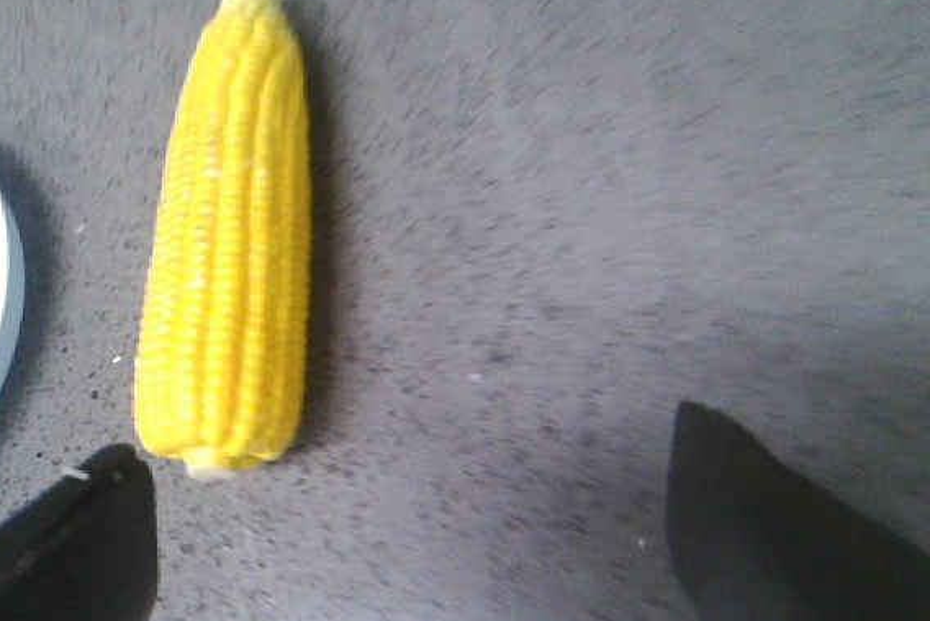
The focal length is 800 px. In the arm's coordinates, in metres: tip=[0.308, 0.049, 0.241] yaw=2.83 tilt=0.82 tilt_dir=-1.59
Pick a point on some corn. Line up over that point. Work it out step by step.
Corn: pixel (218, 384)
Where the gripper would land: (559, 563)
Offset right in the picture ~ -0.082 m
Offset up in the picture ~ 0.047 m
Picture right, in the arm's axes = (cos(yaw), sin(yaw)) = (cos(2.83), sin(2.83)) = (-0.952, 0.307)
Picture up, in the arm's axes = (-sin(yaw), cos(yaw)) = (-0.307, -0.952)
Move = offset right * picture right + offset up * picture up = -0.082 * (-0.952, 0.307) + 0.047 * (-0.307, -0.952) = (0.064, -0.070) m
Target = tip + move = (0.308, 0.049) + (0.064, -0.070) = (0.372, -0.021) m
Length of the move = sqrt(0.064**2 + (-0.070)**2) = 0.095 m
Lined up before the move (within 0.02 m)? 0.095 >= 0.02, so no
